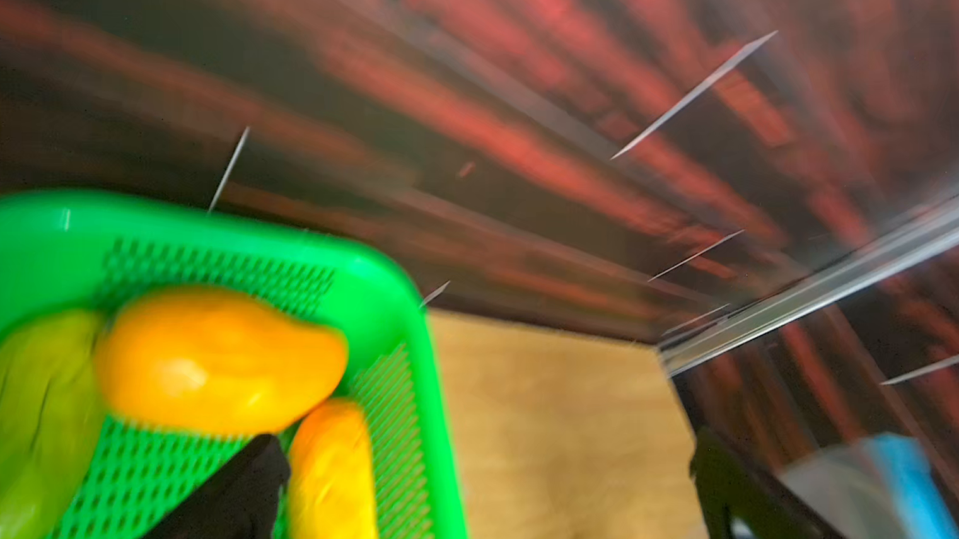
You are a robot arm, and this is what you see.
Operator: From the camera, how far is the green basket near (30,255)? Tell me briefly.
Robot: Looks like 21.2 cm.
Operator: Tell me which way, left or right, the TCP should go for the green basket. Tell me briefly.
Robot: The green basket? left.
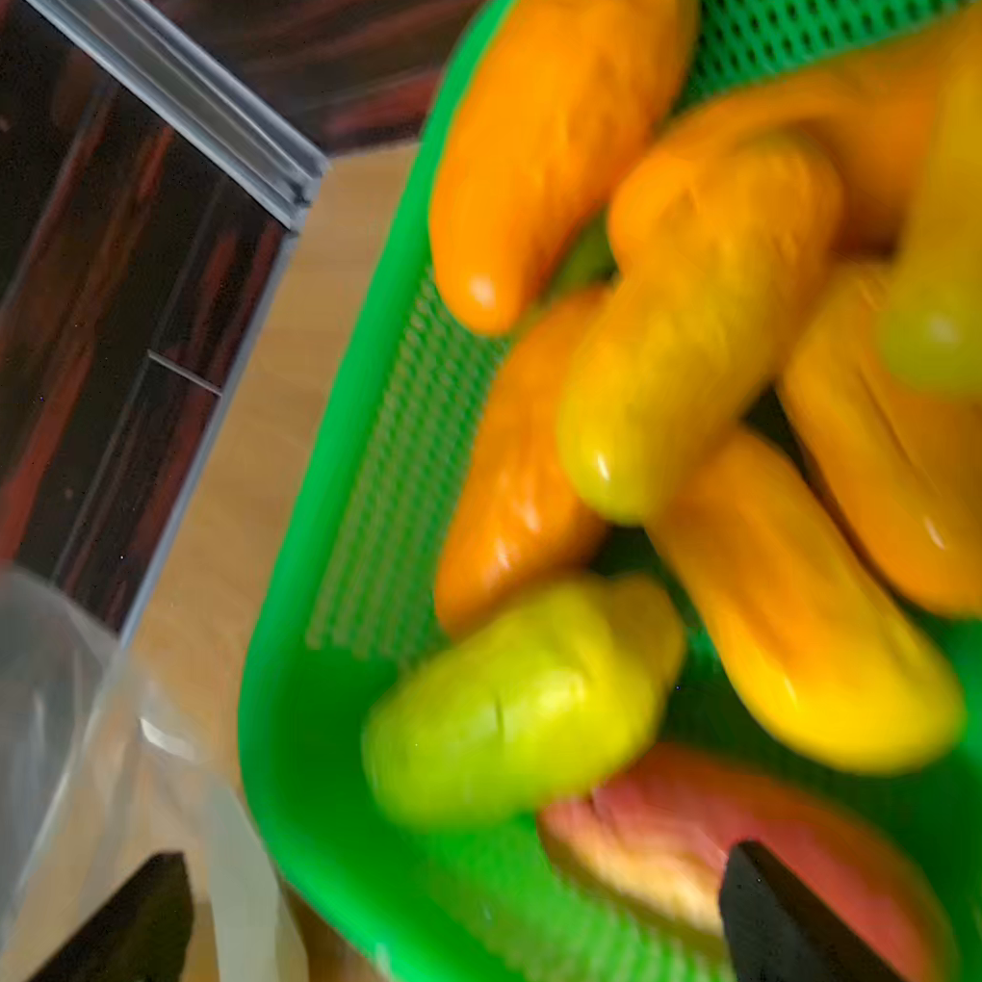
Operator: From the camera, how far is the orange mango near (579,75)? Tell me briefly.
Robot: Looks like 23.0 cm.
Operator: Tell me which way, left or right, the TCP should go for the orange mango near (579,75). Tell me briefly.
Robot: The orange mango near (579,75)? right.
